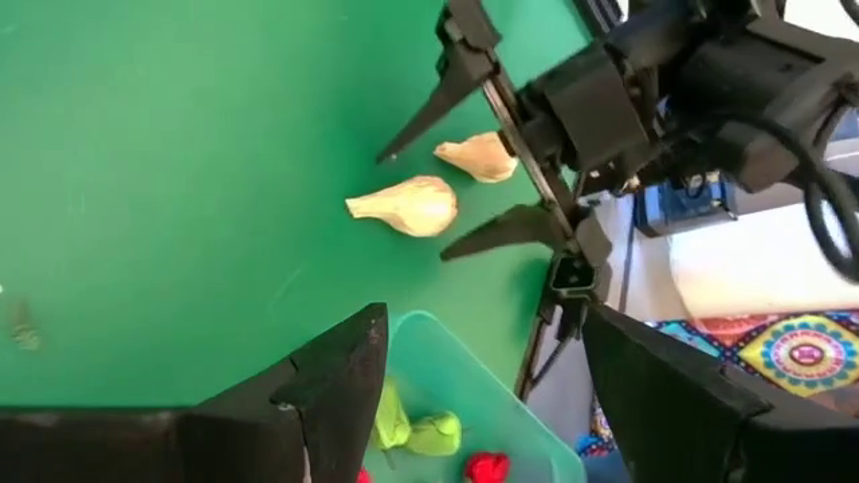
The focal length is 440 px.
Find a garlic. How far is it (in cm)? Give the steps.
Location: (412, 205)
Opposite edges: (396, 186), (412, 235)
Size in pixels = √((412 − 396)² + (235 − 186)²) = 52 px
Actual size ≈ 3.3 cm
Depth = focal length × actual size ÷ size in pixels = 440 × 3.3 ÷ 52 = 27.9 cm
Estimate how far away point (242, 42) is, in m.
0.240
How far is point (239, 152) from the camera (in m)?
0.228
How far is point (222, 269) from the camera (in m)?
0.211
